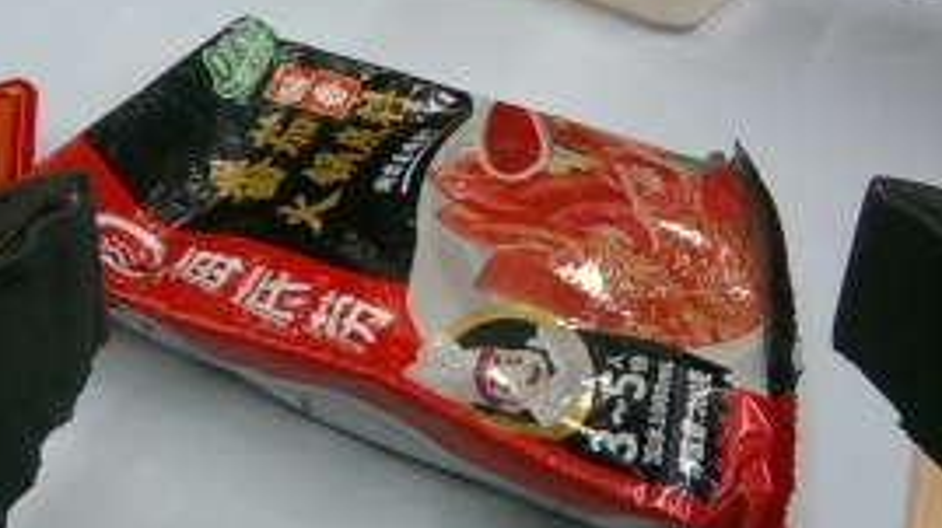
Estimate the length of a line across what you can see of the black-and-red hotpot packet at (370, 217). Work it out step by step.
Actual size ≈ 19.6 cm
Edges: (112, 108), (792, 395)
Apparent size = √((792 - 112)² + (395 - 108)²) = 738 px
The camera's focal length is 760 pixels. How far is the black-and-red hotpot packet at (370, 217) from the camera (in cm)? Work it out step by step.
Distance from the camera = focal length · actual size / apparent size = 760 · 19.6 / 738 = 20.2 cm
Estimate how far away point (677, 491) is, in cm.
14.8
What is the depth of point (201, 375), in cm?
19.4
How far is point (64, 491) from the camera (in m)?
0.166
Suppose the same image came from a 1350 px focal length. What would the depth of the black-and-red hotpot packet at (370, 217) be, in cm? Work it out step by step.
Distance from the camera = focal length · actual size / apparent size = 1350 · 19.6 / 738 = 35.9 cm
